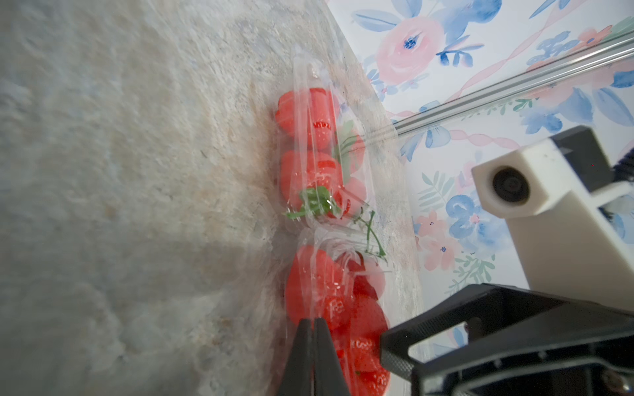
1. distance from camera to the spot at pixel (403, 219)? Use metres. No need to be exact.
0.48 metres
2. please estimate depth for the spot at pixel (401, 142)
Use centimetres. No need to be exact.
68 centimetres
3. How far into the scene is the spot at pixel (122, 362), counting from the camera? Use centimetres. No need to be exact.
7 centimetres
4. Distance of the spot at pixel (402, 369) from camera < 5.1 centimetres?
No
